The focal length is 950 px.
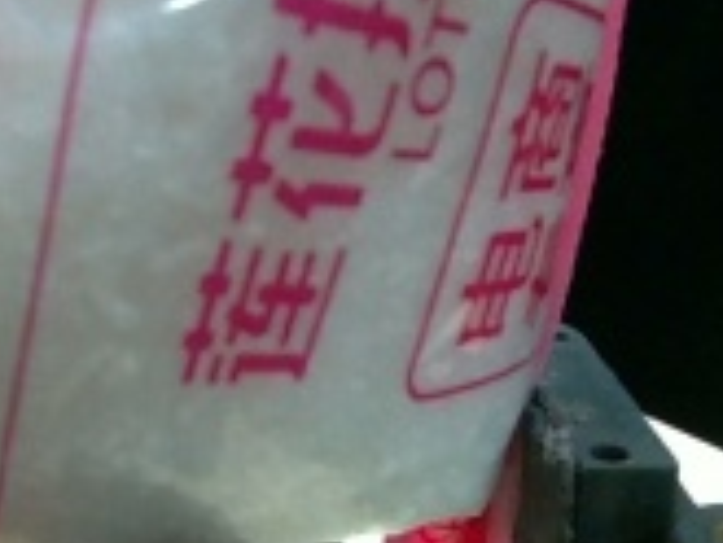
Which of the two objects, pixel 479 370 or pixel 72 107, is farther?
pixel 479 370

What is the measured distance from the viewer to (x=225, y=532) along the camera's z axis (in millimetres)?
67

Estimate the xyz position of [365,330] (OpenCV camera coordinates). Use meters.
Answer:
(0.000, 0.004, 0.065)

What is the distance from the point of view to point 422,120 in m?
0.06

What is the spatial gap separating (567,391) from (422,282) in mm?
25

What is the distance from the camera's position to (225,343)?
60 millimetres

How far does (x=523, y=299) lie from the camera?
7.2 centimetres

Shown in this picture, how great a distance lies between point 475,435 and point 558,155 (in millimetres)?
22

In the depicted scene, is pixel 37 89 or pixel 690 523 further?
pixel 690 523

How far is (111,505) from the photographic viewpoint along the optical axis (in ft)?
0.20

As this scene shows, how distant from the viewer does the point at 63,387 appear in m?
0.06

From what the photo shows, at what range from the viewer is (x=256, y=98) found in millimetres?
55

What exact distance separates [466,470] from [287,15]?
3.9 centimetres

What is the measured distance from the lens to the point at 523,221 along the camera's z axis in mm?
69

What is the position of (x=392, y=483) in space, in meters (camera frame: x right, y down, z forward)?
(0.002, 0.016, 0.072)

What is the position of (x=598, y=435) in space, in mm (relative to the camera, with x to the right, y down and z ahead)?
(19, 13, 76)

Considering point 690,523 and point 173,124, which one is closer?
point 173,124

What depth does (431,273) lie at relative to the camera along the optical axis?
65 millimetres

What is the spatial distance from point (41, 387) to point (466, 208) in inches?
1.18
